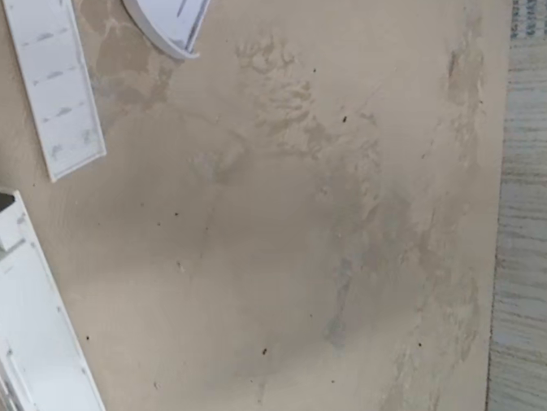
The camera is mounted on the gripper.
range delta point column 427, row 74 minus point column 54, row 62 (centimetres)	30.3
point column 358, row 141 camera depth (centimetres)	41.1
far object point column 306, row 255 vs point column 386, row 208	point column 386, row 208
